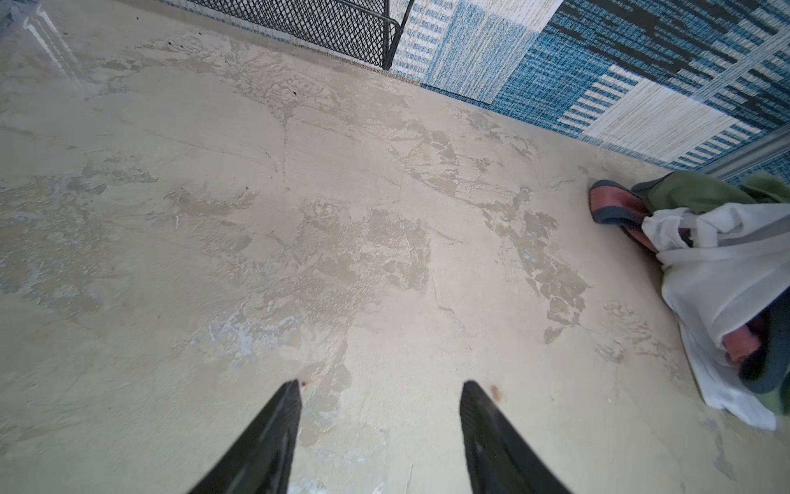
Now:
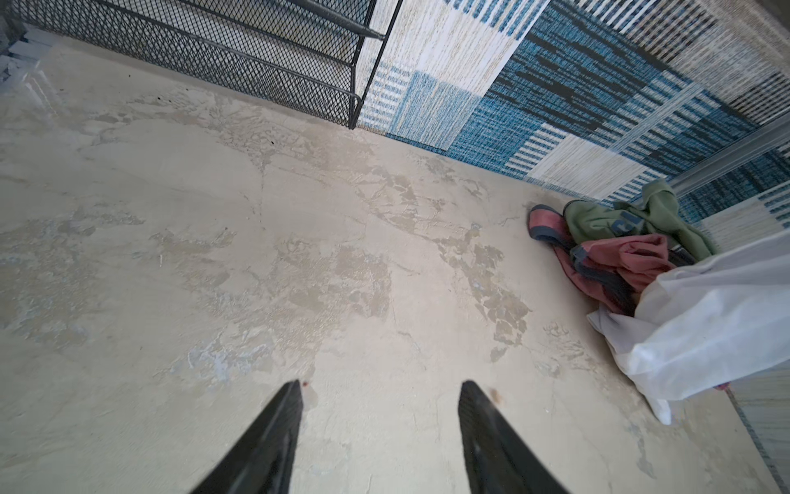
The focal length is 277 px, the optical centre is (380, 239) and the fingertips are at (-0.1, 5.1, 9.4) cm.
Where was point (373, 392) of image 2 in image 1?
[413, 373]
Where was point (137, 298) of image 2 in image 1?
[153, 263]
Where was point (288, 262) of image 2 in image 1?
[315, 226]
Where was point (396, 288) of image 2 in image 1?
[436, 258]
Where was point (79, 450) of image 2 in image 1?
[98, 424]
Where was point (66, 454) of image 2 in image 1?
[84, 428]
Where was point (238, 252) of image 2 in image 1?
[261, 214]
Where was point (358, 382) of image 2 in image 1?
[396, 361]
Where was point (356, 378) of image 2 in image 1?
[393, 356]
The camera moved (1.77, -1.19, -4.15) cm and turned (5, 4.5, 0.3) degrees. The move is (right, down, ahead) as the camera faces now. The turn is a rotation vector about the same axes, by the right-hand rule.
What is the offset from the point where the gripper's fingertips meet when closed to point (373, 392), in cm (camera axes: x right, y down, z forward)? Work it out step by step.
In image 1: (413, 373)
Lens distortion: small
With the camera's turn undone = (413, 373) rotated by (-5, -4.5, -0.3) degrees = (393, 403)
Disparity in x = 393 - 373 = 20 px
Pixels from centre = 393 - 380 = 13 px
Depth = (focal length × move right - pixels from centre × move ahead) / disparity = (277 × 1.77 - 13 × (-4.15)) / 20 = (490.29 - (-53.95)) / 20 = 544.24 / 20 = 27.2 cm
Right of the camera ≈ -0.6 cm
Down from the camera ≈ 14.1 cm
From the fingertips = (right, down, depth) - fingertips = (-0.6, 14.1, 27.2) - (-0.1, 5.1, 9.4) = (-0.5, 9.0, 17.8) cm
Between the fingers? no
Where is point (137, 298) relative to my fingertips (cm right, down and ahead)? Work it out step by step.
In image 1: (153, 263)
Lens distortion: small
With the camera's turn undone = (153, 263) rotated by (-5, -4.5, -0.3) degrees = (111, 292)
Disparity in x = 111 - 137 = -26 px
Pixels from centre = 111 - 380 = -269 px
Depth = (focal length × move right - pixels from centre × move ahead) / disparity = (277 × 1.77 - (-269) × (-4.15)) / (-26) = (490.29 - 1116.35) / (-26) = -626.06 / (-26) = 24.1 cm
Right of the camera ≈ -21.1 cm
Down from the camera ≈ 4.9 cm
From the fingertips = (right, down, depth) - fingertips = (-21.1, 4.9, 24.1) - (-0.1, 5.1, 9.4) = (-21.0, -0.2, 14.7) cm
Between the fingers? no
